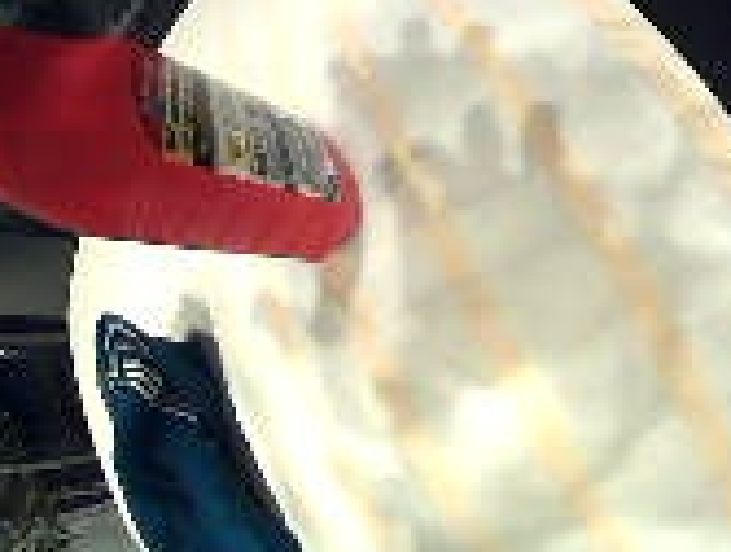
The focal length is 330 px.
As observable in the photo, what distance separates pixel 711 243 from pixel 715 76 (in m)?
0.18

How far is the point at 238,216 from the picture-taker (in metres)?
0.13

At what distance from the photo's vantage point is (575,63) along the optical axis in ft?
0.37

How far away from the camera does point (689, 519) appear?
7.8 cm

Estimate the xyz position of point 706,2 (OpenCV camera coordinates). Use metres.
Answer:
(0.224, -0.207, 0.098)

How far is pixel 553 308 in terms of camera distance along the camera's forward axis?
12.2 centimetres

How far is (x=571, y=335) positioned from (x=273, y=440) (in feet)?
0.71

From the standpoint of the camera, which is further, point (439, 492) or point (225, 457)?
point (225, 457)

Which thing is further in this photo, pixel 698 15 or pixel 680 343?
pixel 698 15

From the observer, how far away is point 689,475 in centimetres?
8.2

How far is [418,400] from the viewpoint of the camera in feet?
0.53

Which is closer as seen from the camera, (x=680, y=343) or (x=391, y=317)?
(x=680, y=343)

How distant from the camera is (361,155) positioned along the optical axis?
18.6cm

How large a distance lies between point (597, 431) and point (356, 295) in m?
0.14

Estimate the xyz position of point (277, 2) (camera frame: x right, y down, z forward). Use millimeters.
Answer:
(-109, -256, 269)

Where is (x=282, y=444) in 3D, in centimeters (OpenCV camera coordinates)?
(-6.5, 11.7, 23.0)

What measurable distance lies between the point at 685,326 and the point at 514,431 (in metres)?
0.09

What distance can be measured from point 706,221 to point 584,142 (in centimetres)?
6.4

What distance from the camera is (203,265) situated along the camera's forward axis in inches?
11.51

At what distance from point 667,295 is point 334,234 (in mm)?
155

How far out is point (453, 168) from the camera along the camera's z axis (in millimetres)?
152
